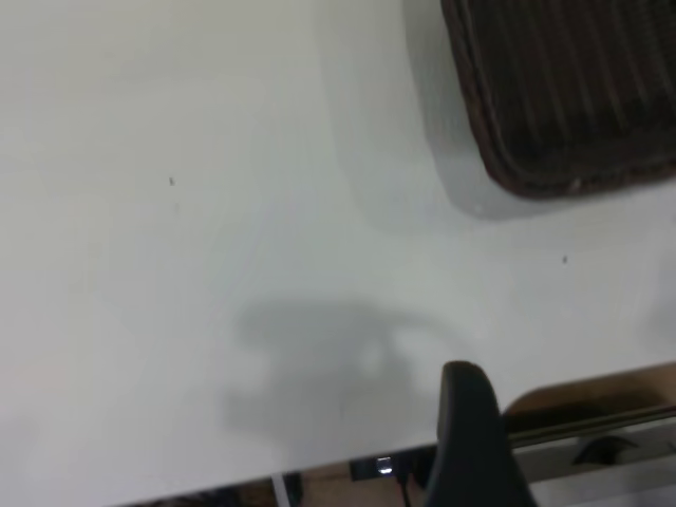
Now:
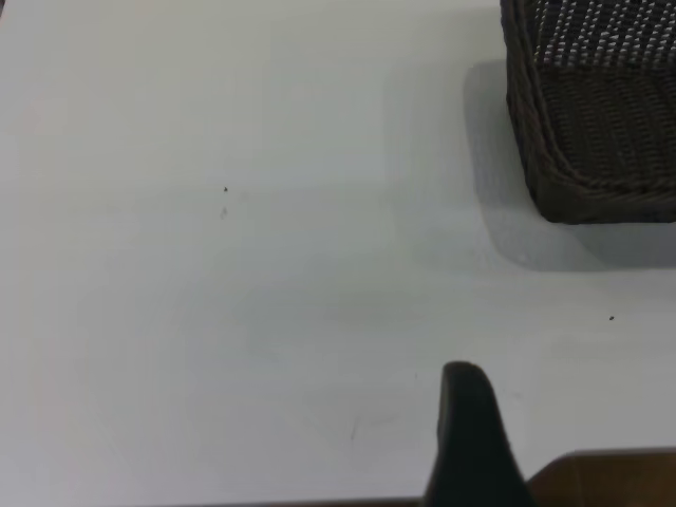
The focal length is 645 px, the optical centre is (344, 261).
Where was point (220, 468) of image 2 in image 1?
[234, 454]
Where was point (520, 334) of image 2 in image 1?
[479, 288]
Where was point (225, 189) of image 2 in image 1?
[173, 181]
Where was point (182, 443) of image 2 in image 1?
[196, 438]
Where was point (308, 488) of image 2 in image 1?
[312, 457]
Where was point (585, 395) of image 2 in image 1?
[540, 336]
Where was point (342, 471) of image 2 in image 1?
[338, 438]
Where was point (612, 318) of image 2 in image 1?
[563, 257]
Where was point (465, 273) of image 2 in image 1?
[424, 233]
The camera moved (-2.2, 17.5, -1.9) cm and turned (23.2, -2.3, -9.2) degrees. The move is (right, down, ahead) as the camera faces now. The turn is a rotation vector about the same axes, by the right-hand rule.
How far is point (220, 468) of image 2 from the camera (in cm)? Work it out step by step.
Same point in image 1: (234, 454)
Lens distortion: small
With the camera's turn undone = (234, 454) rotated by (-23.2, 2.3, 9.2) degrees = (177, 769)
Disparity in y = 769 − 468 = 301 px
Pixels from centre = 769 − 261 = 508 px
Depth = (focal length × move down − pixels from centre × move ahead) / disparity = (645 × 17.5 − 508 × (-1.9)) / 301 = (11287.5 − (-965.2)) / 301 = 12252.7 / 301 = 40.7 cm
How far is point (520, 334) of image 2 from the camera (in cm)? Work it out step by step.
Same point in image 1: (479, 288)
Lens distortion: small
With the camera's turn undone = (479, 288) rotated by (-23.2, 2.3, 9.2) degrees = (494, 598)
Disparity in y = 598 − 334 = 264 px
Pixels from centre = 598 − 261 = 337 px
Depth = (focal length × move down − pixels from centre × move ahead) / disparity = (645 × 17.5 − 337 × (-1.9)) / 264 = (11287.5 − (-640.3)) / 264 = 11927.8 / 264 = 45.2 cm
